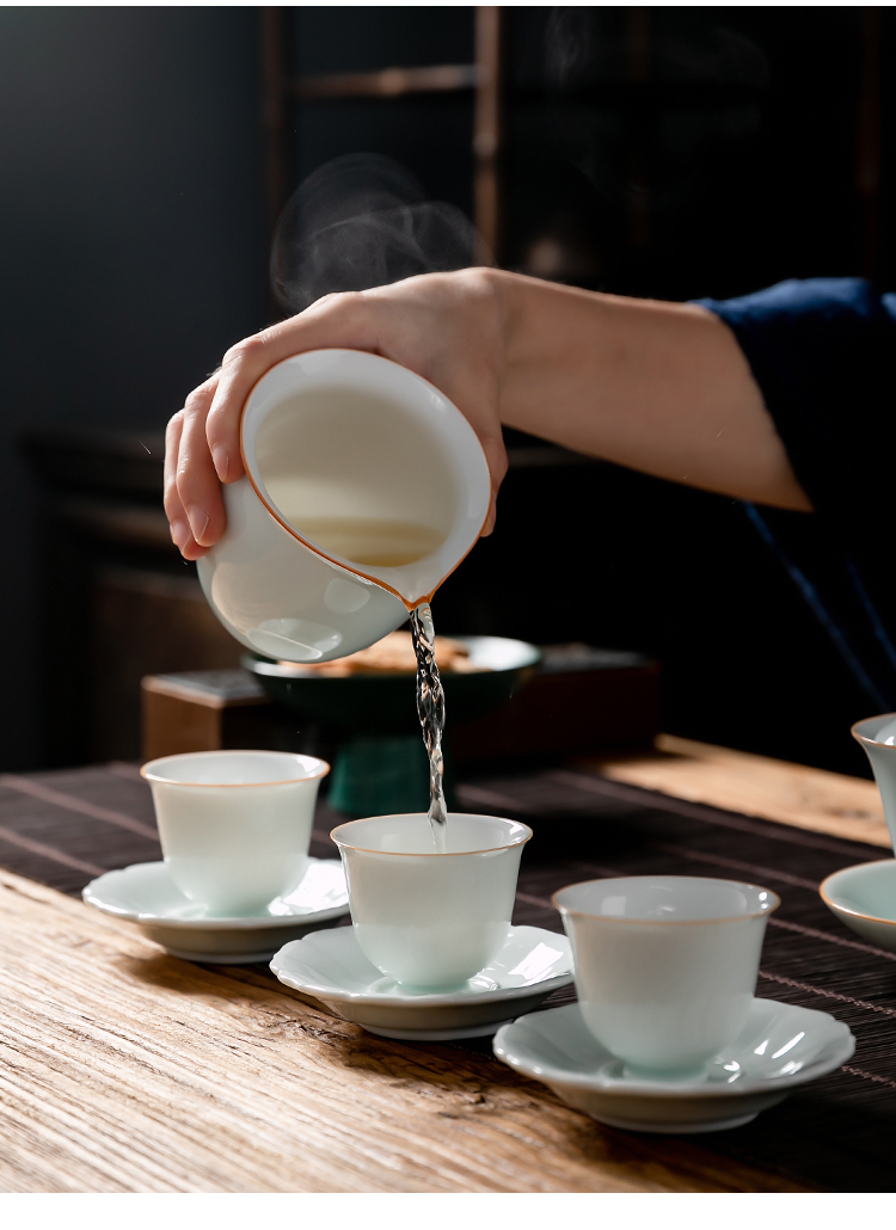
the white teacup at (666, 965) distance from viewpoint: 28.3 inches.
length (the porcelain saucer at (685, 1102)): 4.3 inches.
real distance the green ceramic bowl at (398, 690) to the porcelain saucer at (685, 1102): 16.7 inches.
